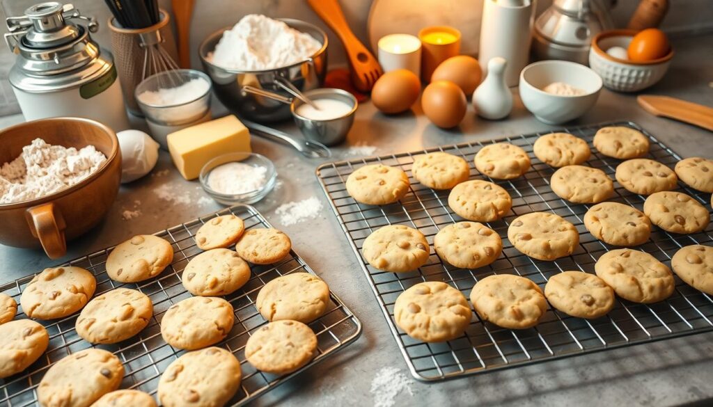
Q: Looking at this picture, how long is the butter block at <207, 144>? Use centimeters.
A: 11.4 cm.
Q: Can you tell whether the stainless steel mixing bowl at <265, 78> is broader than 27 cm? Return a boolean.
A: False
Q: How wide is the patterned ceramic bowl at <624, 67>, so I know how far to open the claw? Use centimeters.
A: 12.0 cm.
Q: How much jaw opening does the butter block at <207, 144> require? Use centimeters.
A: 5.2 cm.
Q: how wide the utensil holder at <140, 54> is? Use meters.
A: 0.091 m.
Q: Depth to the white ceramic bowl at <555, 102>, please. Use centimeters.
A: 124.8 cm.
